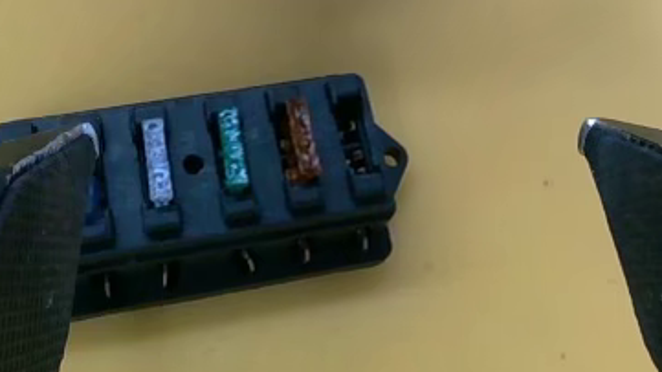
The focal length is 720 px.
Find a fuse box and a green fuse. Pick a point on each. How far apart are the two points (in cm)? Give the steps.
Fuse box: at (250, 187), depth ≈ 15.8 cm
Green fuse: at (230, 116), depth ≈ 16.4 cm
Difference across the image ≈ 1.6 cm
Depth difference = 16.4 - 15.8 = 0.6 cm
Straight-line distance = sqrt(difference across the image^2 + depth difference^2) = sqrt(1.6^2 + 0.6^2) = 1.7 cm
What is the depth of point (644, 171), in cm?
8.8
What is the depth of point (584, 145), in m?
0.105
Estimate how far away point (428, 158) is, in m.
0.198
